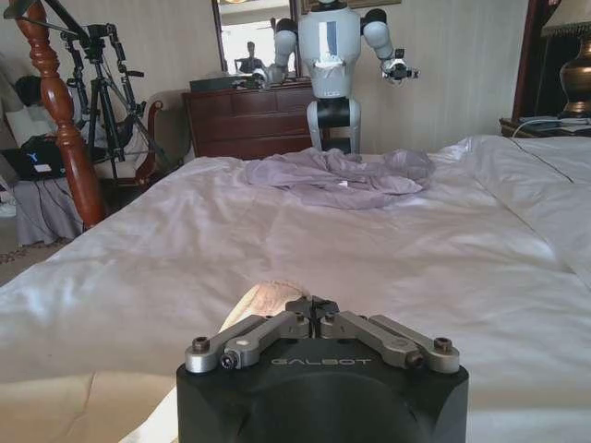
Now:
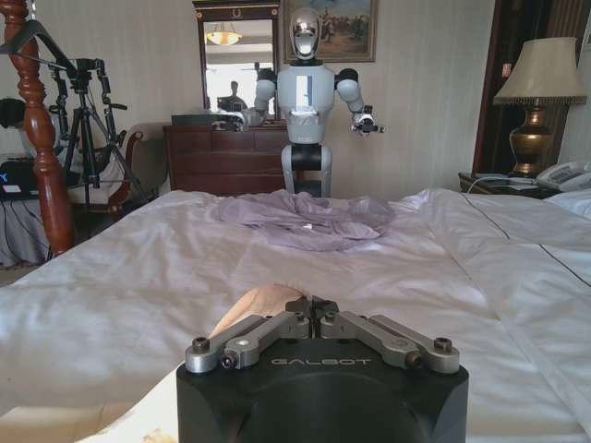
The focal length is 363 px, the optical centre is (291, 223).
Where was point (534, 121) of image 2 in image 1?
[589, 51]
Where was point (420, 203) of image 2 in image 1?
[461, 153]
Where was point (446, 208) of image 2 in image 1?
[494, 155]
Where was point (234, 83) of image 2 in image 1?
[250, 44]
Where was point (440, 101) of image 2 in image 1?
[476, 42]
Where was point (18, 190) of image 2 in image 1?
[49, 169]
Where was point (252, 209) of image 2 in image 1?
[282, 170]
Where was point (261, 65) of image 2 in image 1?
[278, 20]
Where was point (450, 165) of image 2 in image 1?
[487, 112]
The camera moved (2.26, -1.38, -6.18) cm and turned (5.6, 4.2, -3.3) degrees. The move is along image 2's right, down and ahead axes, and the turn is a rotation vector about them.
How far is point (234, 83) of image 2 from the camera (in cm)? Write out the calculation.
Match in image 1: (250, 44)
Lens distortion: small
With the camera's turn undone = (250, 44) rotated by (-5.6, -4.2, 3.3) degrees = (234, 82)
Disparity in y = 82 - 83 = -1 px, too small to triangulate
Depth ≈ 326.1 cm
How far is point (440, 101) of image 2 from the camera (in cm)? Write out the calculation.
Match in image 1: (476, 42)
Lens distortion: small
With the camera's turn undone = (476, 42) rotated by (-5.6, -4.2, 3.3) degrees = (445, 99)
Disparity in x = 445 - 440 = 5 px, too small to triangulate
Depth ≈ 321.8 cm
